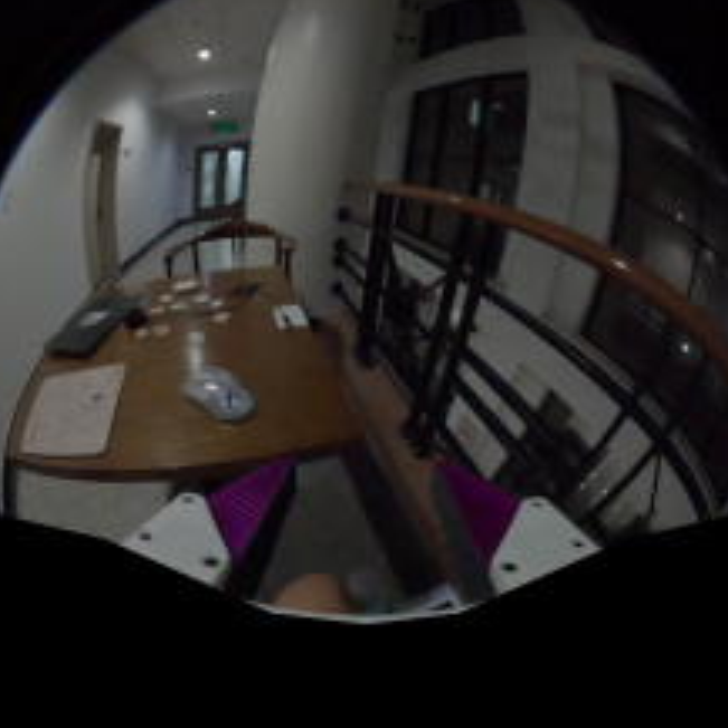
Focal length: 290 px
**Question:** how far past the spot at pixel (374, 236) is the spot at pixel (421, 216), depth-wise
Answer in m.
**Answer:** Approx. 4.29 m.

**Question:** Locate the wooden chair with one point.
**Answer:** (233, 233)

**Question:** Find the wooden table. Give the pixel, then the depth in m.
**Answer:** (276, 414), 0.38 m

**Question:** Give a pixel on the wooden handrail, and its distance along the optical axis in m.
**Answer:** (528, 226), 0.46 m

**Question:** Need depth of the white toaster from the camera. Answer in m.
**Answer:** I don't see a white toaster.

